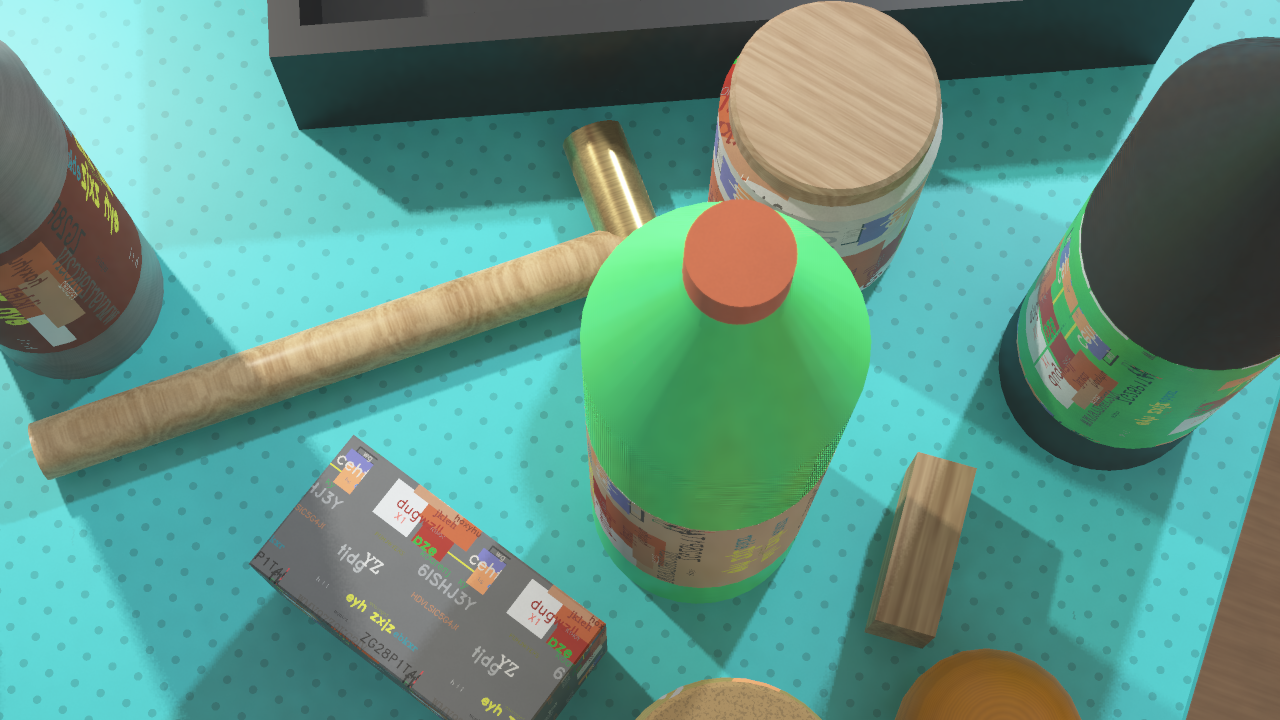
Give the depth of the box at column 429, row 595 relative to the camera. Answer in m. Answer in a sentence. Answer: From the viewpoint of this photo, the box at column 429, row 595 is 0.727 meters away.
How far off is the spot at pixel column 359, row 548 from whoever took this picture in m? Answer in a sentence. Answer: The estimated depth of the spot at pixel column 359, row 548 from the camera is 0.731 meters.
Please estimate how far the box at column 429, row 595 lies from the block at column 920, row 550. Answer in m. Answer in a sentence. Answer: The distance from the box at column 429, row 595 to the block at column 920, row 550 is 0.195 meters.
In the actual world, the spot at pixel column 1187, row 443 is how far from the bottle at column 716, row 393 in m? Answer in a sentence. Answer: The spot at pixel column 1187, row 443 and the bottle at column 716, row 393 sit about 0.343 meters from each other.
What's the camera depth reading for the bottle at column 716, row 393 in m? Answer in a sentence. Answer: The bottle at column 716, row 393 is at a depth of 0.552 meters.
Need depth of the spot at pixel column 390, row 544 from the camera. Answer in m. Answer in a sentence. Answer: The distance from the camera to the spot at pixel column 390, row 544 comes out to 0.732 meters.
Measure the straight-line distance from the jar at column 831, row 128 to the spot at pixel column 481, row 542. Answer in m. Answer in a sentence. Answer: The straight-line distance between the jar at column 831, row 128 and the spot at pixel column 481, row 542 is 0.201 meters.
